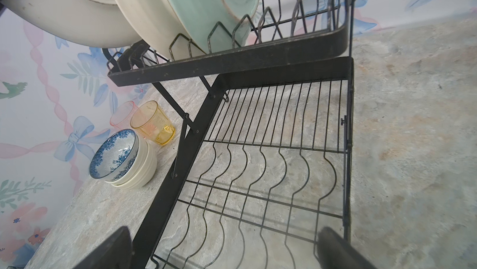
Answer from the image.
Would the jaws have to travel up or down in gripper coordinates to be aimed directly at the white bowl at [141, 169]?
down
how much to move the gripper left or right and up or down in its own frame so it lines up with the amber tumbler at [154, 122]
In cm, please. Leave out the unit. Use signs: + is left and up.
16.2, -11.7
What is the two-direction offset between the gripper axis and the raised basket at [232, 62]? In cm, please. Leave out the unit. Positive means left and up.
-0.8, 5.9
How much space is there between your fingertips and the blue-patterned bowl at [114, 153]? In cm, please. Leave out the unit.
44.6
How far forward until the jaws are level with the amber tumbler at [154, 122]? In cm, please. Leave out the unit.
36.0
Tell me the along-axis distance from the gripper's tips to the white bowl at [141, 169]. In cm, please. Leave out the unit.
27.2
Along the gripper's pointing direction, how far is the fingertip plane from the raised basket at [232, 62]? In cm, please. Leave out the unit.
10.3
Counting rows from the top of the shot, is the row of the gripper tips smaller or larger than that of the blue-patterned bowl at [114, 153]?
larger
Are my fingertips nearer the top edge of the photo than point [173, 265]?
yes
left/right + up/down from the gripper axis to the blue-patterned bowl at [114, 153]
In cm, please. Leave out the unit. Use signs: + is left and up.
25.3, -17.3
